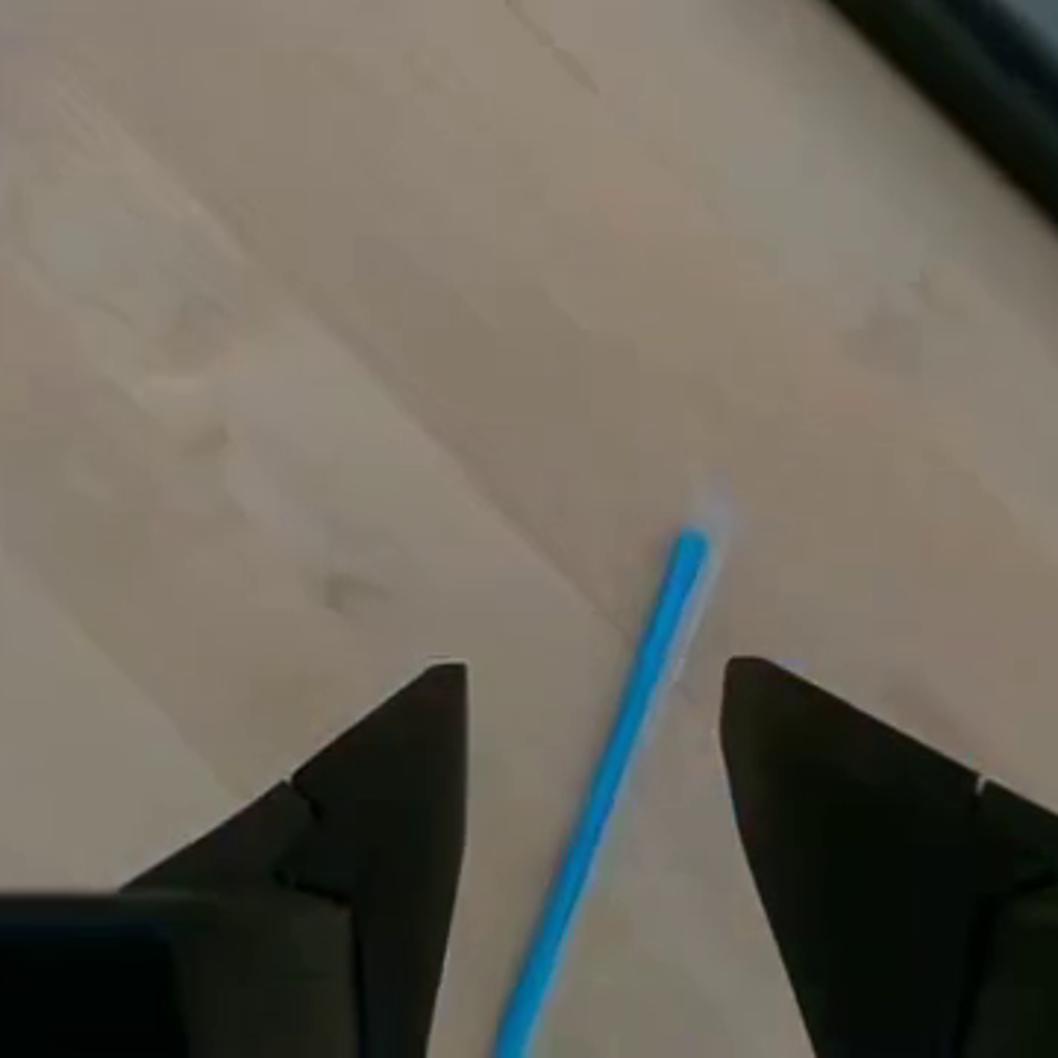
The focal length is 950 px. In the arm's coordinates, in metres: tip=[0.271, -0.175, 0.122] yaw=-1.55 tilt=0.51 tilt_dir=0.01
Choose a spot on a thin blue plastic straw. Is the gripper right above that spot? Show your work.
Thin blue plastic straw: pixel (621, 736)
Going straight down, the gripper lands at: (538, 686)
Offset right in the image ≈ 0.020 m
Offset up in the image ≈ -0.011 m
Image right, in the arm's axes = (cos(yaw), sin(yaw)) = (cos(-1.55), sin(-1.55)) = (0.021, -1.000)
Image up, in the arm's axes = (-sin(yaw), cos(yaw)) = (1.000, 0.021)
Move = offset right × image right + offset up × image up = 0.020 × (0.021, -1.000) + (-0.011) × (1.000, 0.021) = (-0.011, -0.020) m
Goal = tip + move = (0.271, -0.175) + (-0.011, -0.020) = (0.260, -0.195) m
Distance to move = √((-0.011)² + (-0.020)²) = 0.023 m
Lined up (within 0.02 m)? 0.023 ≥ 0.02, so no
